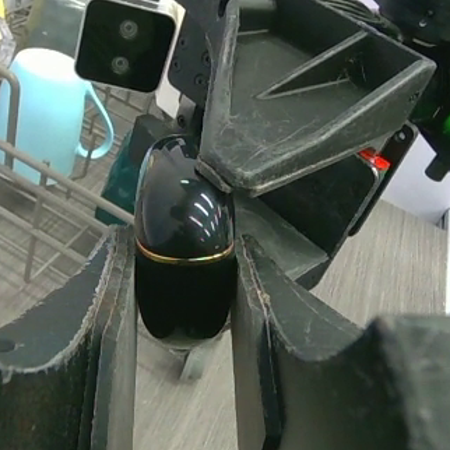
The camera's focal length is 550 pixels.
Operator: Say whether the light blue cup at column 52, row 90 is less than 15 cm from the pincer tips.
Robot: No.
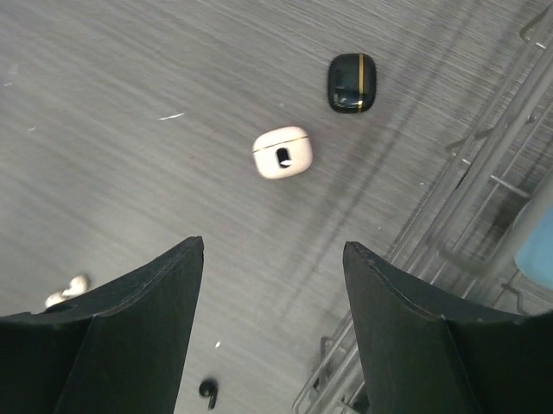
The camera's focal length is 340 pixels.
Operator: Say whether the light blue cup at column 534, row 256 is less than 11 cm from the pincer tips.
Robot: No.
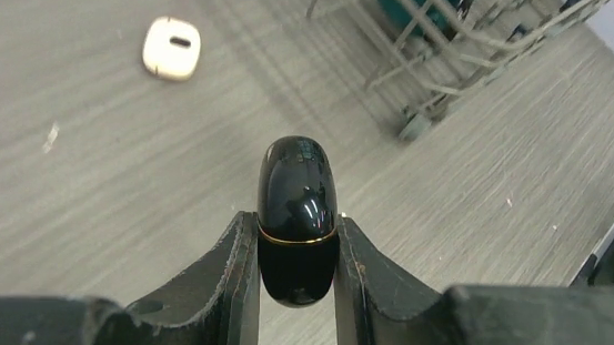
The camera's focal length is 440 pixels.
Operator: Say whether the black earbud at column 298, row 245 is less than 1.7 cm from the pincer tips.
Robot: No.
